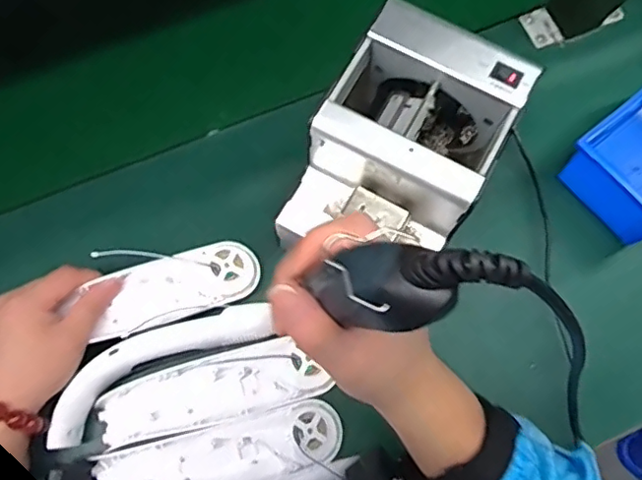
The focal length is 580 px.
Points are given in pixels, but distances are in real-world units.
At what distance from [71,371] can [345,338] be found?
260 millimetres

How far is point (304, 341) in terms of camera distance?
0.272m

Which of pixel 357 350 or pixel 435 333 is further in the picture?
pixel 435 333

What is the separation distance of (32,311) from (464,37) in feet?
1.233

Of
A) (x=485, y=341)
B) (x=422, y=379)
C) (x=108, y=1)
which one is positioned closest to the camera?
(x=422, y=379)

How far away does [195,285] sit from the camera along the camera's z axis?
49.1 cm

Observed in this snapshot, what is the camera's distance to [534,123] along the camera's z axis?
0.562 metres

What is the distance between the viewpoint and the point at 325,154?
461 mm

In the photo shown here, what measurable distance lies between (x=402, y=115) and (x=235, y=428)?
273 mm

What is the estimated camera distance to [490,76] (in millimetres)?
406

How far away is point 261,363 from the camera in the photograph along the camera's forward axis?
47.2 centimetres

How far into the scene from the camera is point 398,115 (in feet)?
1.421

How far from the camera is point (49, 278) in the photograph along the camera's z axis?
44.5 centimetres

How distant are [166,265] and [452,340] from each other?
26.4cm

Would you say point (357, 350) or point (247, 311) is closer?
point (357, 350)

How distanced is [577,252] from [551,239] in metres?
0.026

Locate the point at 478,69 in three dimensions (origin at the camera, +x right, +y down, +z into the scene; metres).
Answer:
(0.112, -0.122, 0.411)

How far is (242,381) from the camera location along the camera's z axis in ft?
1.528

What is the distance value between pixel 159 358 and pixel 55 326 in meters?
0.081

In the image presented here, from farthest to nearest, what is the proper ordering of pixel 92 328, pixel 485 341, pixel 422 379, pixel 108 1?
pixel 108 1, pixel 485 341, pixel 92 328, pixel 422 379

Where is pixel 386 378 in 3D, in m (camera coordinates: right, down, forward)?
(0.035, 0.074, 0.307)

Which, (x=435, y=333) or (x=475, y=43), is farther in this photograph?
(x=435, y=333)

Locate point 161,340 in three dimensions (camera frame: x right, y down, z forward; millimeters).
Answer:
(-125, 80, 455)
